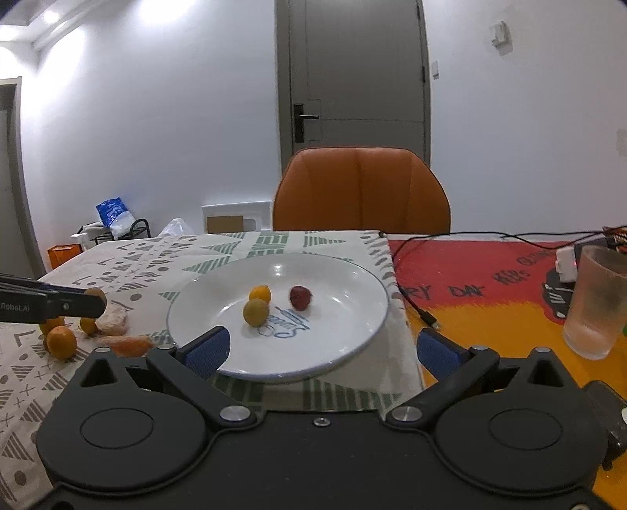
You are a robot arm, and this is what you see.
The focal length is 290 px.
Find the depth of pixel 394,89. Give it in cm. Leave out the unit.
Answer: 144.9
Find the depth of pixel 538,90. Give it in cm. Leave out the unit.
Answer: 55.4
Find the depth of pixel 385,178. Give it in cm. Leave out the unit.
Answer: 77.8
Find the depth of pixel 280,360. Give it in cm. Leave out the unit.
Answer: 23.4
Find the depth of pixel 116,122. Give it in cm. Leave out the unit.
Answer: 151.0
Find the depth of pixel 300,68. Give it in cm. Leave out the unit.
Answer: 141.9
